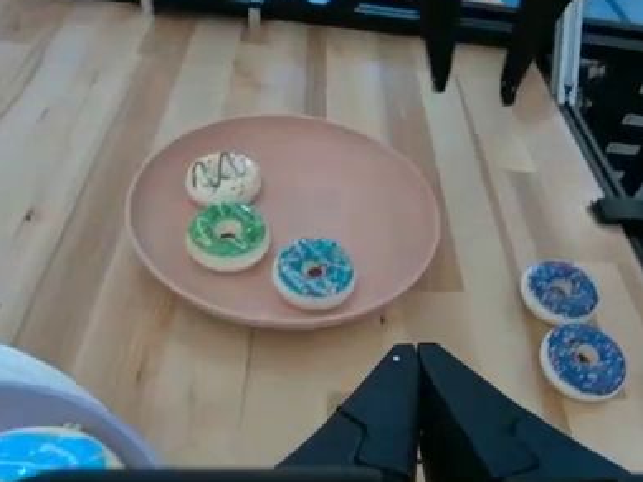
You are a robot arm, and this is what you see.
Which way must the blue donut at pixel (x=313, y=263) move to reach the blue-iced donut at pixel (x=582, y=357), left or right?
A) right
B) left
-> A
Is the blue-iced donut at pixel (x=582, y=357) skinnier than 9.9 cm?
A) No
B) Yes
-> B
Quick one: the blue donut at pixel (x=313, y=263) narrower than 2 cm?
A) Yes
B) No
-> B
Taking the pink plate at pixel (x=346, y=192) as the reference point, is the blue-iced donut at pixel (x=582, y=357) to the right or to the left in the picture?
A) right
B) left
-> A
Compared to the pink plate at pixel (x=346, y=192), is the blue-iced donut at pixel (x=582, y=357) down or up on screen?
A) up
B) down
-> B
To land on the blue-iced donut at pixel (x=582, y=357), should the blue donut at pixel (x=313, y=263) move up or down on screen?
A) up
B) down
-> B
